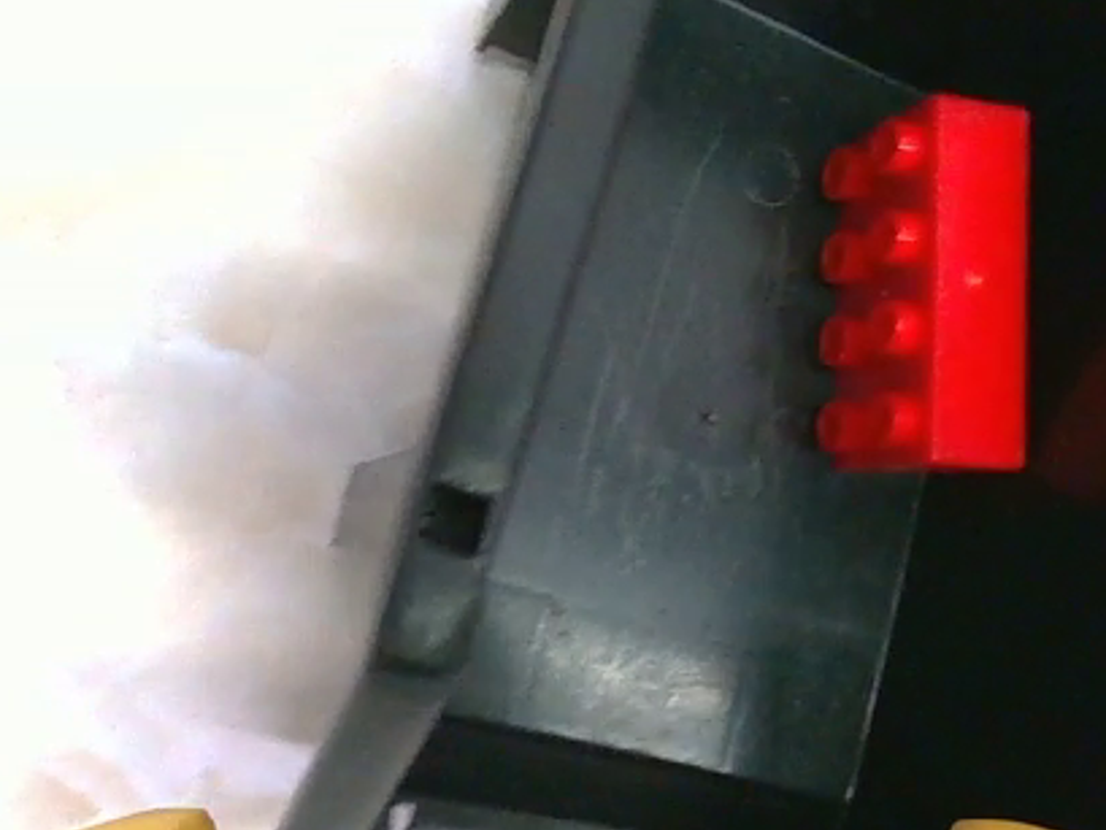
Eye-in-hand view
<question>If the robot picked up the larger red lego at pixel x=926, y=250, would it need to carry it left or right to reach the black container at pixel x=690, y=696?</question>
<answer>Left</answer>
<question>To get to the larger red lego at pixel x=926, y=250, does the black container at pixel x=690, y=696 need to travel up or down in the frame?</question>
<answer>Up</answer>
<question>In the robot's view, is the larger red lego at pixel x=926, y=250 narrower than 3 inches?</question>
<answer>Yes</answer>
